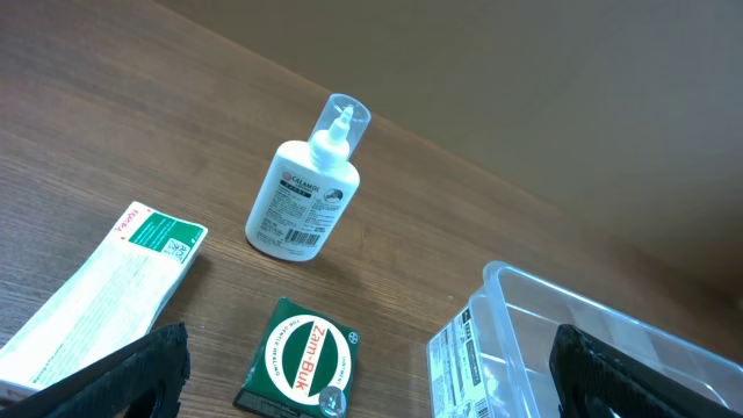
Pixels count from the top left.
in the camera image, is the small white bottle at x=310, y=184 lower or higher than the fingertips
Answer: higher
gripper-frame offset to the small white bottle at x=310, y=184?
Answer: 0.043 metres left; 0.026 metres down; 0.170 metres forward
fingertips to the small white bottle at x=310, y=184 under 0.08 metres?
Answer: nope
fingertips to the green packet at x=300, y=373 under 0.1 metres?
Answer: nope
